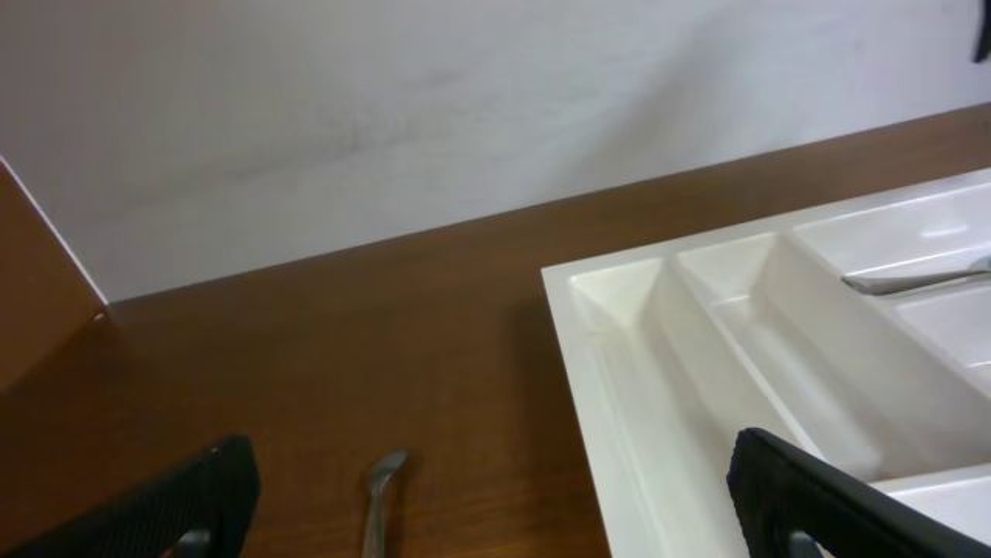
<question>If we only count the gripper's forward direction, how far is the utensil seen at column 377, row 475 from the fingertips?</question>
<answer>roughly 15.6 cm</answer>
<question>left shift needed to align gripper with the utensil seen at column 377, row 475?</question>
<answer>yes</answer>
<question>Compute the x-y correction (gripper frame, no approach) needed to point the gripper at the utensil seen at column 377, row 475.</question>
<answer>left: 7.5 cm, down: 17.4 cm</answer>
